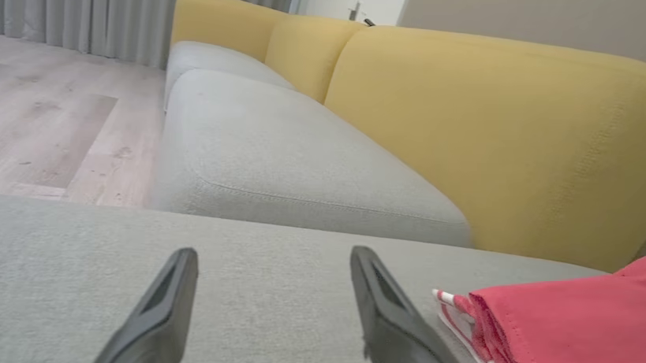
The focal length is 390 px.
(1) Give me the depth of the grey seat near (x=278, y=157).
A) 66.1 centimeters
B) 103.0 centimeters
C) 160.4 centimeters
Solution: A
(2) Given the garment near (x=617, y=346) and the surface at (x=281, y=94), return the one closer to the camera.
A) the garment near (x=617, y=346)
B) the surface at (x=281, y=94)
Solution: A
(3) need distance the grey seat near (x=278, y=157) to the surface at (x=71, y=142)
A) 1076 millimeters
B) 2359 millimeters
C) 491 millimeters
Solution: A
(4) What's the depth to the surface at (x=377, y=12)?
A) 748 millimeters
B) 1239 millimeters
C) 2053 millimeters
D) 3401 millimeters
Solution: C
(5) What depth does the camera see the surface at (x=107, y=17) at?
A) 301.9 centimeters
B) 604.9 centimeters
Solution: A
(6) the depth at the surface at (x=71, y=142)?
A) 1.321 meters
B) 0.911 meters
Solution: A
